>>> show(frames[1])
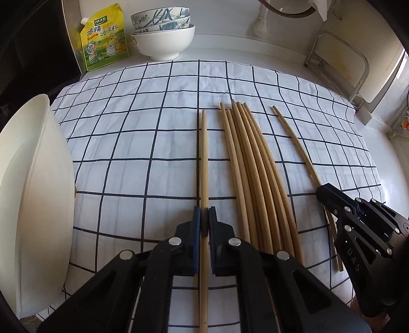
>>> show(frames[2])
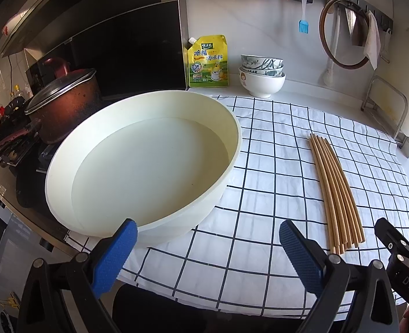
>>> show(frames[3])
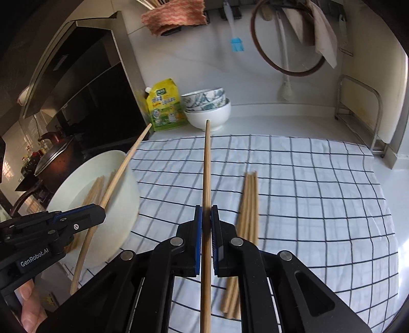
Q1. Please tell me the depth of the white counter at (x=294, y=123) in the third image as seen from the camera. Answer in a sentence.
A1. In camera coordinates, the white counter at (x=294, y=123) in the third image has a depth of 40 centimetres.

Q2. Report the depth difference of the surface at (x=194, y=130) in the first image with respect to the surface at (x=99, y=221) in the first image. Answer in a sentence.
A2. The distance from the camera to the surface at (x=194, y=130) in the first image exceeds that to the surface at (x=99, y=221) in the first image by 5 centimetres.

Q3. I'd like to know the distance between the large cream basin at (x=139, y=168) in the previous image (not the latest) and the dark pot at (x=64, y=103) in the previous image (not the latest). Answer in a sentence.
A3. A string stretched from the large cream basin at (x=139, y=168) in the previous image (not the latest) to the dark pot at (x=64, y=103) in the previous image (not the latest) would measure 20 centimetres.

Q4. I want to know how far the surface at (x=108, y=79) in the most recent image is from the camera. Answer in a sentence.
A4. Relative to the camera, the surface at (x=108, y=79) in the most recent image sits at a depth of 39 centimetres.

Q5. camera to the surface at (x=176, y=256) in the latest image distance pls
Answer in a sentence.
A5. The surface at (x=176, y=256) in the latest image is at a depth of 7 centimetres.

